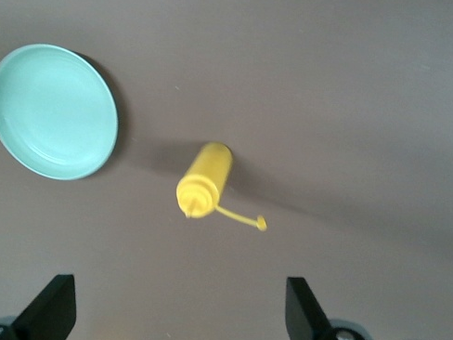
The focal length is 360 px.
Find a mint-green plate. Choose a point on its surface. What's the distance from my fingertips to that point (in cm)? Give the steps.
Where the fingertips would meet: at (183, 284), depth ~ 16.4 cm
Mint-green plate: at (51, 103), depth ~ 53.2 cm
Forward = object depth - fingertip depth = 53.2 - 16.4 = 36.8 cm
Right of the fingertips ~ -22.1 cm
Down from the fingertips ~ -13.4 cm
Total distance = sqrt(forward**2 + right**2 + down**2) = sqrt(36.8**2 + (-22.1)**2 + (-13.4)**2) = 45.0 cm
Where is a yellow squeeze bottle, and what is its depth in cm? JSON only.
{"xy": [200, 189], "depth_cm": 37.8}
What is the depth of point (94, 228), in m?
0.597
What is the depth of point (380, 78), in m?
0.448
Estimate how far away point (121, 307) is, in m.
0.643
